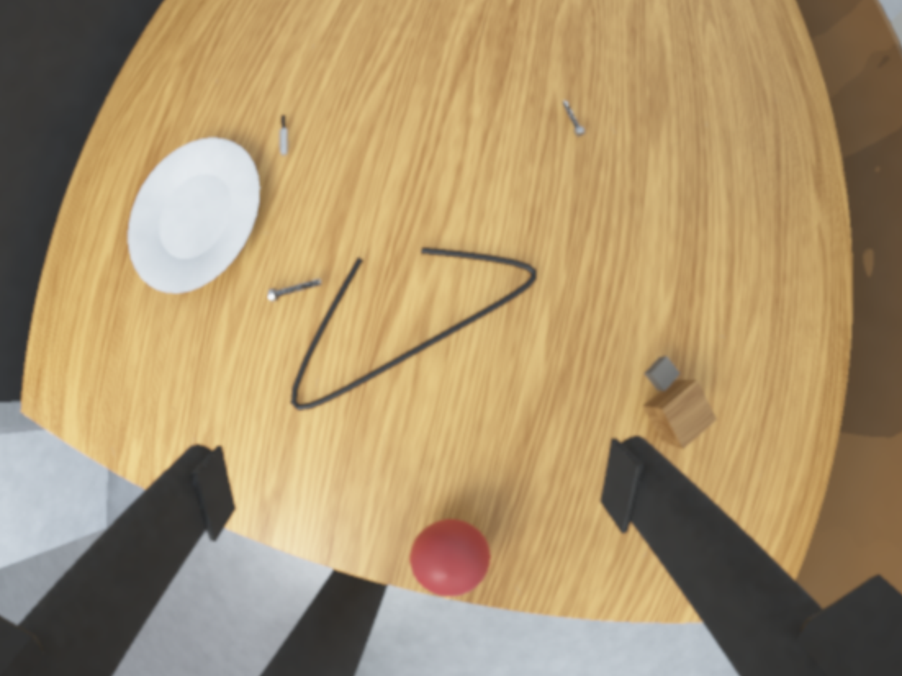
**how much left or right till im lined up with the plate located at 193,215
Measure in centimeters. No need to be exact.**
20 cm left

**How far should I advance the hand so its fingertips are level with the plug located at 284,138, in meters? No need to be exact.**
0.27 m

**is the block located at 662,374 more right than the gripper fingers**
Yes

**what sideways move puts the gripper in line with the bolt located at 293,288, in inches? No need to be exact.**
4 in left

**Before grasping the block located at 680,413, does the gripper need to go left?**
No

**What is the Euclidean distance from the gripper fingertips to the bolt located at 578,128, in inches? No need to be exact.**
13 in

